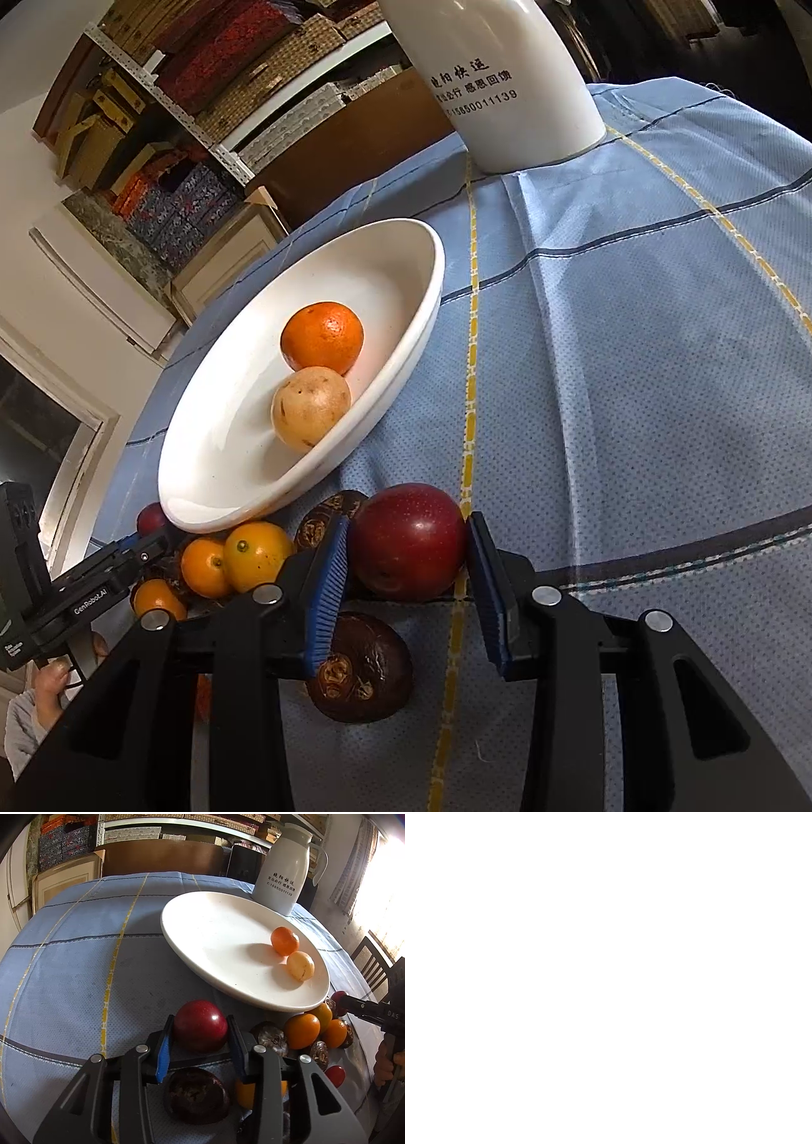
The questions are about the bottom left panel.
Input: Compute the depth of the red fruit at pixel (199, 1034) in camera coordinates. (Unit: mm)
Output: 95 millimetres
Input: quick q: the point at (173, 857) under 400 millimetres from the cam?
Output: no
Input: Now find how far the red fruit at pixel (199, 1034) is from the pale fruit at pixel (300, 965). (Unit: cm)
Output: 16.1 centimetres
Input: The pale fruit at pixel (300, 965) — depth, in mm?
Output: 172 millimetres
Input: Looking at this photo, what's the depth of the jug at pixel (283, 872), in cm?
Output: 29.7 centimetres
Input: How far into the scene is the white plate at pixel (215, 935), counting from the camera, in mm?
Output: 214 millimetres
